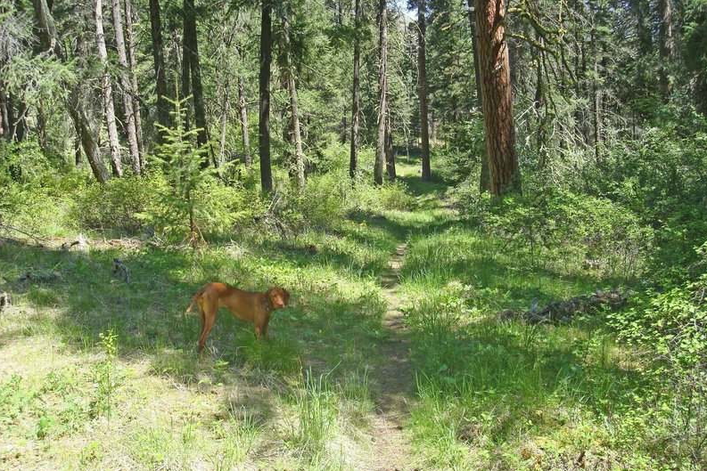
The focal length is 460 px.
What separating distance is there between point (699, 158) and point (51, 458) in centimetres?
936

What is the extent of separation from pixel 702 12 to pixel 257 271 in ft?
58.8

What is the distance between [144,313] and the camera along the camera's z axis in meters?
5.53

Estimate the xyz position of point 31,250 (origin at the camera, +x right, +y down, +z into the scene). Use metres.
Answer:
(-5.31, 0.25, 7.65)

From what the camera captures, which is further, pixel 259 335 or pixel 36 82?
pixel 36 82

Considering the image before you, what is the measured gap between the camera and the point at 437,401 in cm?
391

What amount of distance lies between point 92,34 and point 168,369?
1573 centimetres

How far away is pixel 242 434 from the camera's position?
3374mm

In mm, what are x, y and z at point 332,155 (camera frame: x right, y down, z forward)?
(-1422, -5569, 32126)

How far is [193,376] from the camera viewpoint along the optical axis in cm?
423

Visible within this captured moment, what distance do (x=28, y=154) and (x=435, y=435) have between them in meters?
11.2

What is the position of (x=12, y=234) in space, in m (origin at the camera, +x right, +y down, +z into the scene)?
(-6.38, -0.02, 8.66)

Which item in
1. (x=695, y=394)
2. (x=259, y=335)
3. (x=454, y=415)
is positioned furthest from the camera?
(x=259, y=335)

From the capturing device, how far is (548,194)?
29.7 ft

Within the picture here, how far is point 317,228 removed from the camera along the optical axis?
40.0 feet

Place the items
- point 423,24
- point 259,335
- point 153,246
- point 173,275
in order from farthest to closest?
point 423,24 → point 153,246 → point 173,275 → point 259,335

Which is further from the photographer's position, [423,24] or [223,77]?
[423,24]

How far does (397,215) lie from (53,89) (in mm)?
12232

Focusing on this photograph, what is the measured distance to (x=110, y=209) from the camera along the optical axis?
10685 millimetres

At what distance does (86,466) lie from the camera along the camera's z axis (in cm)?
290

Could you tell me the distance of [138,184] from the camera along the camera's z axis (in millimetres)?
10849

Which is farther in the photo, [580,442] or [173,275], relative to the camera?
[173,275]

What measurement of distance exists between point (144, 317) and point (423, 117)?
24514mm
